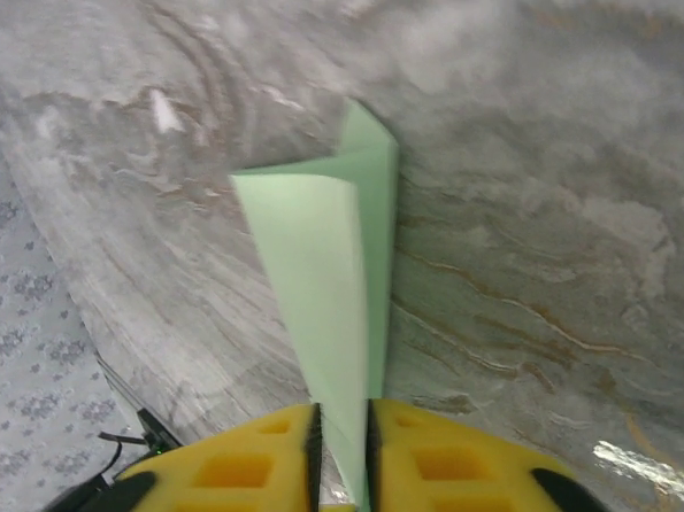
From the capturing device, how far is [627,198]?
0.234ft

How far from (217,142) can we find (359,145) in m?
0.07

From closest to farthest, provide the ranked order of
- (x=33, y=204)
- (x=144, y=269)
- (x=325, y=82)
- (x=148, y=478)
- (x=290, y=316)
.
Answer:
(x=148, y=478) → (x=325, y=82) → (x=290, y=316) → (x=144, y=269) → (x=33, y=204)

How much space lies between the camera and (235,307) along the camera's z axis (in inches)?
8.16

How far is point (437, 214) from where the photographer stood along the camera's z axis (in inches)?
3.95

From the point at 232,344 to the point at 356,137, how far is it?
0.16 m

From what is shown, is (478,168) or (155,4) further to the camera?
(155,4)

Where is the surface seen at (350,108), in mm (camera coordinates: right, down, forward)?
(2, -35, 106)

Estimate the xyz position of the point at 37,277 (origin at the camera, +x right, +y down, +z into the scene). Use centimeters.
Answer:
(-44.7, 3.1, 64.9)

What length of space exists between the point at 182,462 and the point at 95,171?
0.877ft

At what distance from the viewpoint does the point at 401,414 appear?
3.23 inches

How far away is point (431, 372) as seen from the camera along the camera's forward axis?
0.408 feet

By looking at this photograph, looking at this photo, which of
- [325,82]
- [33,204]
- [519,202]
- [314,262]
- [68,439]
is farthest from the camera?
[68,439]

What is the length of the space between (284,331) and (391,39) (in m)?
0.12

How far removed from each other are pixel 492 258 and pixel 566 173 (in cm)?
2.4

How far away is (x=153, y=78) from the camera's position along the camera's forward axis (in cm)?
17.2

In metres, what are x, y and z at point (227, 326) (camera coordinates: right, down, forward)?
(-0.058, 0.036, 0.226)

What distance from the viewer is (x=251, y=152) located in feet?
0.47

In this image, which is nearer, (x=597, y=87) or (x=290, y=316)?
(x=597, y=87)

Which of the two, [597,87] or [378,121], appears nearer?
[597,87]

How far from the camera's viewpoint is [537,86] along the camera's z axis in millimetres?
74

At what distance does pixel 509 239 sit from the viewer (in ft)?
0.29

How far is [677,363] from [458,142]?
0.06m
